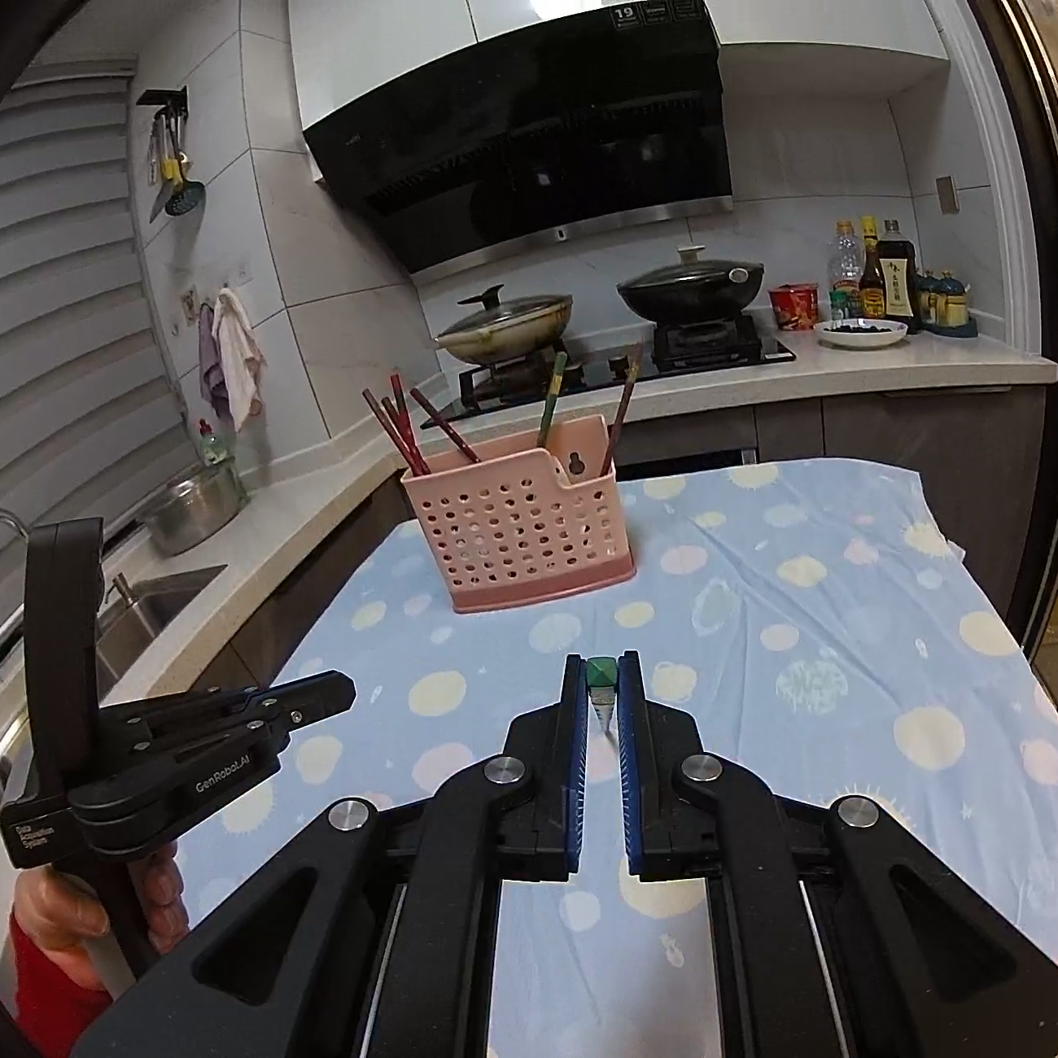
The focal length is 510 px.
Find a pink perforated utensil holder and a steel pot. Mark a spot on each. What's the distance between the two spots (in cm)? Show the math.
Pink perforated utensil holder: pixel (522, 526), depth: about 43.8 cm
Steel pot: pixel (689, 291), depth: about 86.9 cm
Difference across the image: about 52.6 cm
Depth difference = 86.9 - 43.8 = 43.1 cm
Total distance = sqrt(difference across the image^2 + depth difference^2) = sqrt(52.6^2 + 43.1^2) = 68.0 cm
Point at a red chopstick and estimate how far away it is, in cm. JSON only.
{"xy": [463, 446], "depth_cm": 45.5}
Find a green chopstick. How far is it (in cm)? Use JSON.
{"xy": [558, 369], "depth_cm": 43.1}
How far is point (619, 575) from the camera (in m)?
0.476
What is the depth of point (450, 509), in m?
0.428
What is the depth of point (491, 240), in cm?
112.0
